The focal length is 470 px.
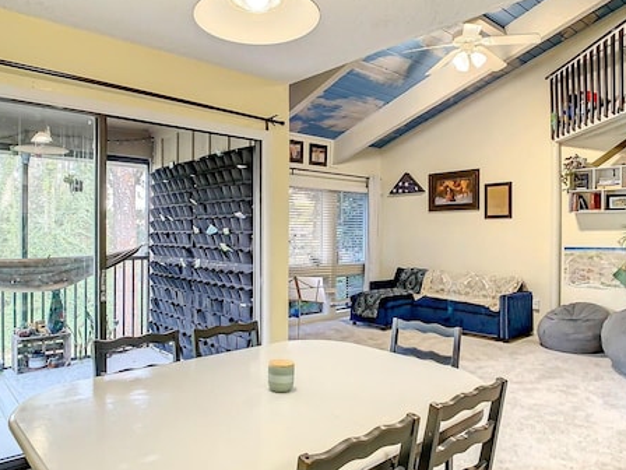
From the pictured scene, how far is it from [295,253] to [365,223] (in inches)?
65.6

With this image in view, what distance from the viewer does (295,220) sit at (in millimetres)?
7114

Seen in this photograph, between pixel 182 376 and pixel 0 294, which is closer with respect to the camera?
pixel 182 376

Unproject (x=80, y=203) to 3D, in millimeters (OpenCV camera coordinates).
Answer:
(-1529, -204, 3043)

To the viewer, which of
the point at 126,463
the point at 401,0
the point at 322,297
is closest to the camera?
the point at 126,463

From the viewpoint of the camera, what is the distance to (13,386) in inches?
120

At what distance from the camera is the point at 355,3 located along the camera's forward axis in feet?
8.55

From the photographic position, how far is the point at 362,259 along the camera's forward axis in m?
8.14

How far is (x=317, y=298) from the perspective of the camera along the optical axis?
20.9 ft

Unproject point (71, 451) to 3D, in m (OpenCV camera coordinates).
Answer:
(-0.65, 0.58, 1.21)

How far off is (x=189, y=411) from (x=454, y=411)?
0.83 m

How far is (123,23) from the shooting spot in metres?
2.77

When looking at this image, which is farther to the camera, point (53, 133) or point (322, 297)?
point (322, 297)

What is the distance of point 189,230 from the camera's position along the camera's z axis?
16.5 feet

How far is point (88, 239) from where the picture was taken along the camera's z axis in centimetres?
305

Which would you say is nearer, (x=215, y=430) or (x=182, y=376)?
(x=215, y=430)

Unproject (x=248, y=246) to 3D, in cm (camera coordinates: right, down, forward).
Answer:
(-57, 11, 411)

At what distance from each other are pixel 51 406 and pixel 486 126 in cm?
666

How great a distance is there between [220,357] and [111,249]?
1.65m

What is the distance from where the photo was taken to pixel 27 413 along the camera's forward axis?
144cm

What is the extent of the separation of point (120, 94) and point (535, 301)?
5.62 m

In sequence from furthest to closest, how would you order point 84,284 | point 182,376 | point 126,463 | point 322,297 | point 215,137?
point 322,297 → point 215,137 → point 84,284 → point 182,376 → point 126,463

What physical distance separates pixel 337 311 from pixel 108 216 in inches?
194
